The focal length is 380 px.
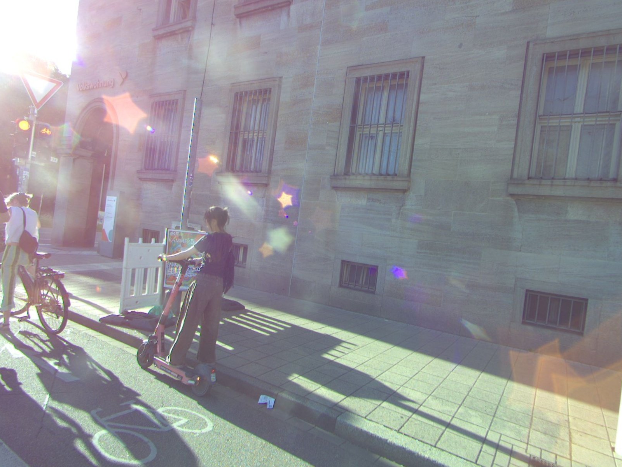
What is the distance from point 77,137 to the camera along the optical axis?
45.9 feet

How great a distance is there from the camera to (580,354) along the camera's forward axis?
543 cm

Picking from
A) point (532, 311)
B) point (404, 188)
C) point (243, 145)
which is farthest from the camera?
point (243, 145)

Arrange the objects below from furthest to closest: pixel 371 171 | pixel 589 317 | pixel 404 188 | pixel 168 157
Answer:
pixel 168 157, pixel 371 171, pixel 404 188, pixel 589 317

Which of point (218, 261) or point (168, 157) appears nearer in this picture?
point (218, 261)

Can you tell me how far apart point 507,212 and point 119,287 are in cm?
736

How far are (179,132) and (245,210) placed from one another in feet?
11.0

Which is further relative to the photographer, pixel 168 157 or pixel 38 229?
pixel 168 157

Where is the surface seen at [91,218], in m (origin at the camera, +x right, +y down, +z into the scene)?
(-8.29, -0.56, 14.82)

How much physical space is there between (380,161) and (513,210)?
2726 mm

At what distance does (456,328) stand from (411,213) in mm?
2101

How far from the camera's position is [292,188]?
28.1 feet

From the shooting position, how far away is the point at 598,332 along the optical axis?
536 cm

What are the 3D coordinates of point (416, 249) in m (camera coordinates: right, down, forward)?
(1.93, 0.28, 6.92)

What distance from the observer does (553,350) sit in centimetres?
562

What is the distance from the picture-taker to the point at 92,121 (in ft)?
45.9

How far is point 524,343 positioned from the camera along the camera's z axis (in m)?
5.84

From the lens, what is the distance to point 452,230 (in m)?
6.59

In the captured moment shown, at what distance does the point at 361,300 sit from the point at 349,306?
29cm

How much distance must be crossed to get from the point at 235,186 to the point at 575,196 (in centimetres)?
700

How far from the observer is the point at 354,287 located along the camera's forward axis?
7.61 metres

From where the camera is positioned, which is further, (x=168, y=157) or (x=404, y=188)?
(x=168, y=157)

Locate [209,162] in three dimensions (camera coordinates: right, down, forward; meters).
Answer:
(-2.61, -1.77, 10.07)
